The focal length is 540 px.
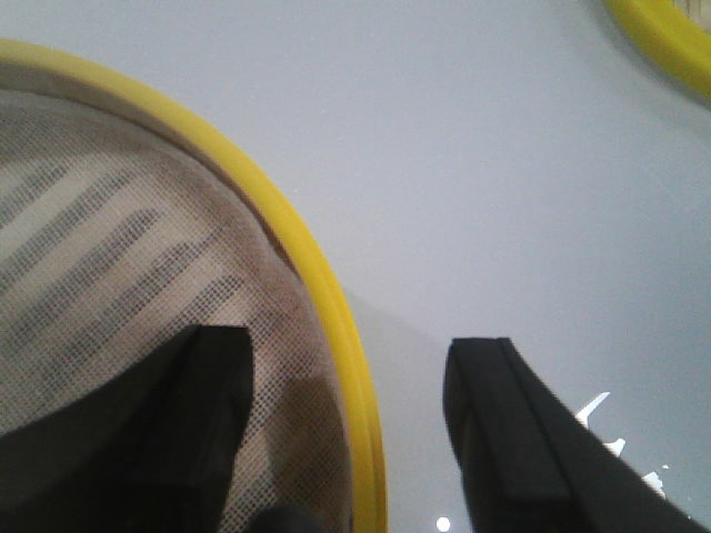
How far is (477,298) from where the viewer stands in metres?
0.251

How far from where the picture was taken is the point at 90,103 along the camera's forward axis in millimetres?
204

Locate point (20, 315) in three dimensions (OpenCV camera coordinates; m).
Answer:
(-0.124, 0.027, 0.203)

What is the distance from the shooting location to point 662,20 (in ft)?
0.903

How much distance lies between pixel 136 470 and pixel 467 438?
5.4cm

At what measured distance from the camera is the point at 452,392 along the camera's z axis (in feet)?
0.347

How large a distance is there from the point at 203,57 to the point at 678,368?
273 millimetres

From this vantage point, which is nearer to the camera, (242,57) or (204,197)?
(204,197)

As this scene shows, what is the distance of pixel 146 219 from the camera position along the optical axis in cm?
21.1

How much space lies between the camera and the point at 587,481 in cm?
7.2

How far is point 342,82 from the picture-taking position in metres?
0.284

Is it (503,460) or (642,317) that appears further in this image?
(642,317)

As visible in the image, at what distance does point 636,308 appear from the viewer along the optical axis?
251mm

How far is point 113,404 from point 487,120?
23.9cm

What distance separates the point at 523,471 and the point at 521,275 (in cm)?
18.7

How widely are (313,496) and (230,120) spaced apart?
17.9cm

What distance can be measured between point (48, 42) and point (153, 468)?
285mm

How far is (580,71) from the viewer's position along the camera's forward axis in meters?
0.288

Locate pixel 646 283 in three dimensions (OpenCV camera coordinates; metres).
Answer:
(0.134, 0.019, 0.254)

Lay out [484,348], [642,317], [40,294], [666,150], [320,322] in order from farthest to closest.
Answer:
[666,150]
[642,317]
[40,294]
[320,322]
[484,348]

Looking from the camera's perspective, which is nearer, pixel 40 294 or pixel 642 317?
pixel 40 294

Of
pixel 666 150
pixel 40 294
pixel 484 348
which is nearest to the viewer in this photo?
pixel 484 348

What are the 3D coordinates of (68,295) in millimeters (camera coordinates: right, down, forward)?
(-107, 20, 204)
